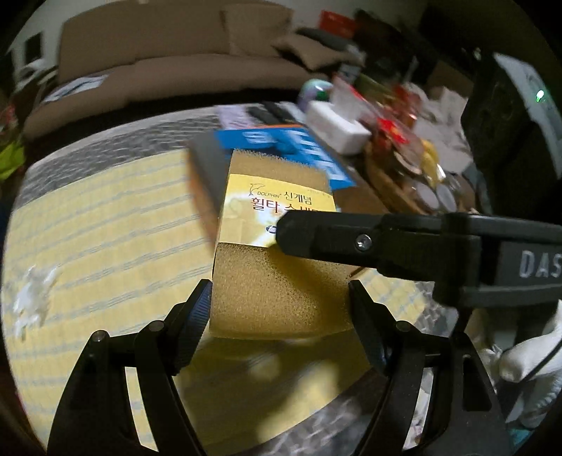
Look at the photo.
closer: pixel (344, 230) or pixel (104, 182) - Pixel (344, 230)
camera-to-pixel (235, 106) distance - 58 centimeters
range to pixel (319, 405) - 21 centimeters
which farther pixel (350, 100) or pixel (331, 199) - Pixel (350, 100)
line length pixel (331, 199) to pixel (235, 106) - 59 centimeters
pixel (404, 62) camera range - 190 centimeters
